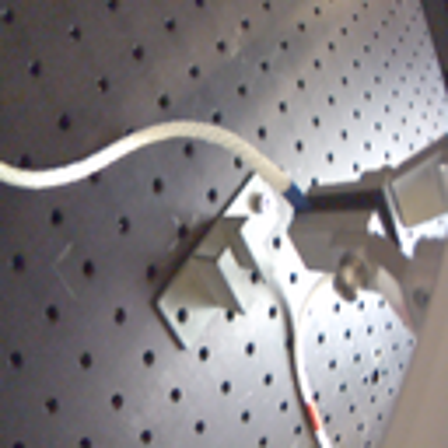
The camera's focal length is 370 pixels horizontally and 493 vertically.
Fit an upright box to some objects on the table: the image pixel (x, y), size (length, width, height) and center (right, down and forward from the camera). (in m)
- metal mounting bracket: [246, 257], [0.105, 0.059, 0.028], [0.014, 0.015, 0.209] m

